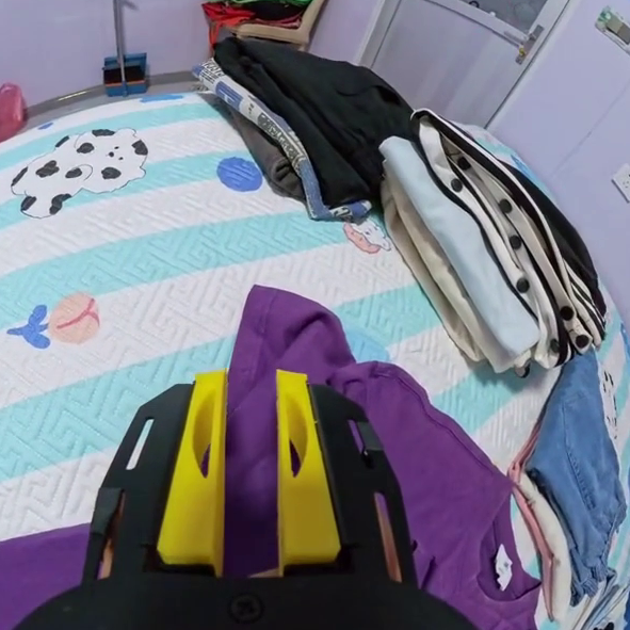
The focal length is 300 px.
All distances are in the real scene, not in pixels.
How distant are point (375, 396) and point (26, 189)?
1.670ft

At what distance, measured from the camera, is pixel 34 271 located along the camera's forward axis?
0.748 ft

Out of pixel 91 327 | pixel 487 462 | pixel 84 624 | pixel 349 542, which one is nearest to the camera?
pixel 84 624

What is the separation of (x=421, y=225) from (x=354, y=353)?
19.3 cm

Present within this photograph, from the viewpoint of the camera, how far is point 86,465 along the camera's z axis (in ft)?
0.57

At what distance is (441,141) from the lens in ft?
1.19

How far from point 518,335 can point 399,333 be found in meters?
0.15

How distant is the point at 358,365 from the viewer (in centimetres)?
29.6

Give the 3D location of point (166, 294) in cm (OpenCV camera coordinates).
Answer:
(-14.5, -2.5, 27.6)

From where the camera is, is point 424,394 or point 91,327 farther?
point 424,394

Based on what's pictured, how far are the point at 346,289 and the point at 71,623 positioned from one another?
0.37m

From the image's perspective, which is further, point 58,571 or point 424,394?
point 424,394

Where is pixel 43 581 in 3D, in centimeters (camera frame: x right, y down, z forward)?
(-21.2, 20.6, 10.5)

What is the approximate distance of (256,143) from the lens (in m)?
0.41

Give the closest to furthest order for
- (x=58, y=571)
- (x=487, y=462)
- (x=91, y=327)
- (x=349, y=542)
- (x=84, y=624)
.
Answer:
(x=84, y=624) → (x=349, y=542) → (x=58, y=571) → (x=91, y=327) → (x=487, y=462)

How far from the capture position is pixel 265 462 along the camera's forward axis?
0.773 feet

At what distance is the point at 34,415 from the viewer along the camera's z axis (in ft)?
0.56

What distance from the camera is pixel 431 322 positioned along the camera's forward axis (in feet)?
1.31

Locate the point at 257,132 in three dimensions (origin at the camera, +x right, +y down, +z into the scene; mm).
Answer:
(-71, -270, 403)

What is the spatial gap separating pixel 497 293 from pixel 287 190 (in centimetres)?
29.7

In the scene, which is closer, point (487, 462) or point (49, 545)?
point (49, 545)

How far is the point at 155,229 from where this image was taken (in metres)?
0.31

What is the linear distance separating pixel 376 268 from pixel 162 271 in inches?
10.49
